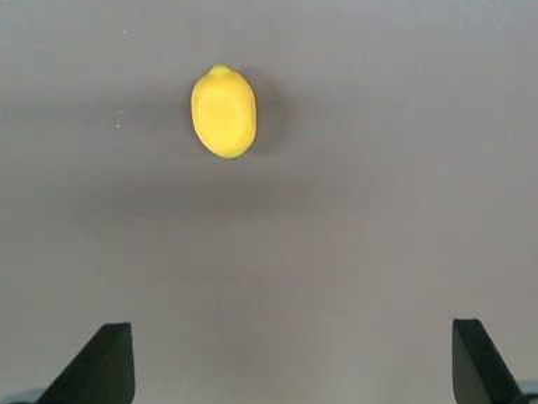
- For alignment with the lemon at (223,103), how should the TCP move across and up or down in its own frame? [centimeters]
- Left: 8.5 cm, up: 4.7 cm.
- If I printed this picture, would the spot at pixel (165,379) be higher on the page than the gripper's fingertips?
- No.
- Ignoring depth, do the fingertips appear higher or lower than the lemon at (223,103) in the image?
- Lower.
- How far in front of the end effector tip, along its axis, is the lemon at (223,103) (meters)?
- ~0.357 m.
